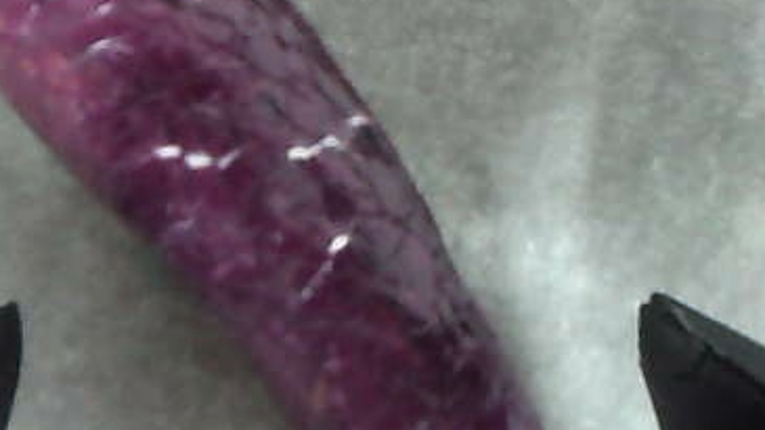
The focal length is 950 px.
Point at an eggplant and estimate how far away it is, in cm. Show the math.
Pixel: (258, 221)
Endpoints: (231, 315), (406, 172)
Size in pixels = √((406 − 231)² + (315 − 172)²) = 226 px
Real size ≈ 3.1 cm
Depth = focal length × real size / size in pixels = 950 × 3.1 / 226 = 13.0 cm
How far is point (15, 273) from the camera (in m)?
0.15
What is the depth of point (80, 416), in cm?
15.1
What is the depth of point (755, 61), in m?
0.19
